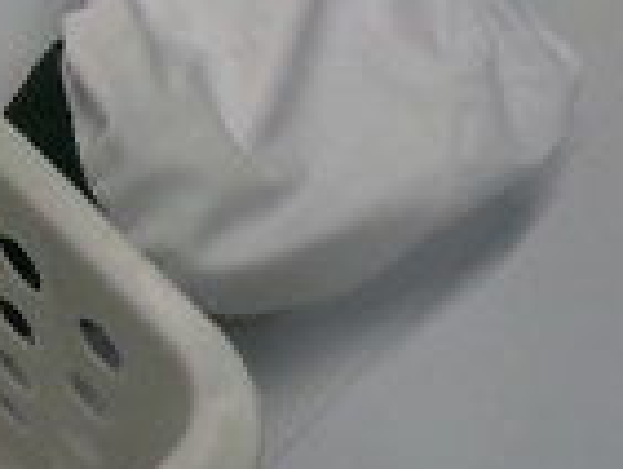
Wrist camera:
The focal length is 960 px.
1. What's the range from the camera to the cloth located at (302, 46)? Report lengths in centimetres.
19.4 cm
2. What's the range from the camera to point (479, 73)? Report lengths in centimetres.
20.8 cm
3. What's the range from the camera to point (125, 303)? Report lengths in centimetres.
11.0 cm
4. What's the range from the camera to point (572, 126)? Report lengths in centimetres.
26.0 cm
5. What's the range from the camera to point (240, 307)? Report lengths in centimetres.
18.2 cm
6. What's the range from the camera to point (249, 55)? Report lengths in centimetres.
18.9 cm
